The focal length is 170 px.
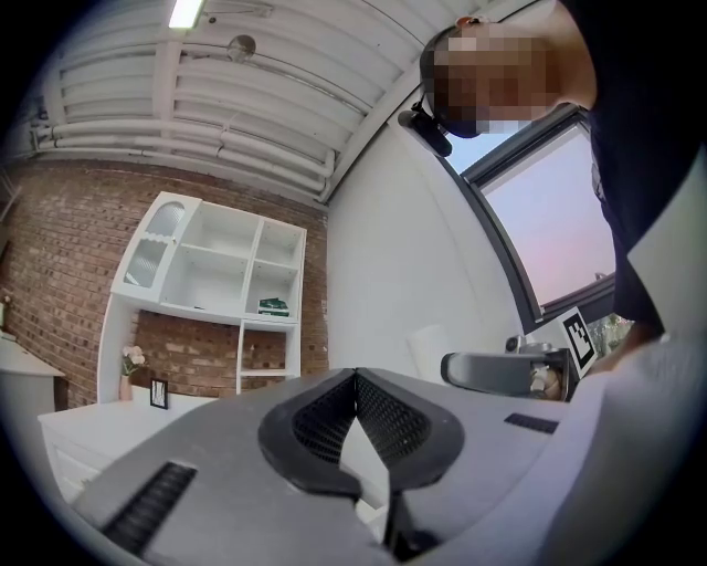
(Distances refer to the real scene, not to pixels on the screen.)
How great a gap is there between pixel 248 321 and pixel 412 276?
812 mm

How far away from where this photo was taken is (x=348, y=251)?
4.085ft

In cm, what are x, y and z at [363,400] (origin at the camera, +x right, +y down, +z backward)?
(0.5, 7.3, -9.1)

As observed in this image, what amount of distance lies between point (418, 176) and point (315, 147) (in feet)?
4.249

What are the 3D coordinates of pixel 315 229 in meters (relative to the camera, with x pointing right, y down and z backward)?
(-0.414, -0.549, -1.627)

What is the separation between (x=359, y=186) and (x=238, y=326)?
4.657 ft

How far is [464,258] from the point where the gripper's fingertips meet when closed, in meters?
0.591

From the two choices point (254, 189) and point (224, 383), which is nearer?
point (224, 383)

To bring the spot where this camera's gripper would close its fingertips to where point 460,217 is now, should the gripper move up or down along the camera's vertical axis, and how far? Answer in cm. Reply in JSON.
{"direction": "up", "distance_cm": 31.1}

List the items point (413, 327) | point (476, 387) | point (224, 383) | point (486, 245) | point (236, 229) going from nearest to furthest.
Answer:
1. point (476, 387)
2. point (486, 245)
3. point (413, 327)
4. point (224, 383)
5. point (236, 229)

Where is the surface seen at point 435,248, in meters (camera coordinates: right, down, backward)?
(0.335, -0.147, -0.653)

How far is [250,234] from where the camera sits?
1.075 metres

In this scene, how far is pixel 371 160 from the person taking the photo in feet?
4.051

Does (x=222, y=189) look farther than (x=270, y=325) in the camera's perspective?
Yes

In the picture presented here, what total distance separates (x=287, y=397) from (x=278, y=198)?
6.157 ft

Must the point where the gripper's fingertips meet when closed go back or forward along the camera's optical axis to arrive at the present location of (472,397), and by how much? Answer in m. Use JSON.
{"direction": "back", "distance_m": 0.052}

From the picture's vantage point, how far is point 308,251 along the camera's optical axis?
4.858ft

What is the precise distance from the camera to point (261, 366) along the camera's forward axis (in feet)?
3.010

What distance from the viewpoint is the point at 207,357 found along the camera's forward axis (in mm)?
747

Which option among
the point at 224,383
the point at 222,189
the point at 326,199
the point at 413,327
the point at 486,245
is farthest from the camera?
the point at 326,199

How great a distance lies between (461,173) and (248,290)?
138.0 cm

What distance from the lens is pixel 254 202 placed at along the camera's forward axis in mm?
1331

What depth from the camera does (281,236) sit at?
1.133 meters

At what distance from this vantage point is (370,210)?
110.8 cm

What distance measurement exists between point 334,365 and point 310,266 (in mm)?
832

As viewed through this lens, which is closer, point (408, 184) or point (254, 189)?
point (408, 184)

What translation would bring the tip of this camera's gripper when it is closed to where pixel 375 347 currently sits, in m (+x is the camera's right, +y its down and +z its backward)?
(0.093, 0.289, -0.735)
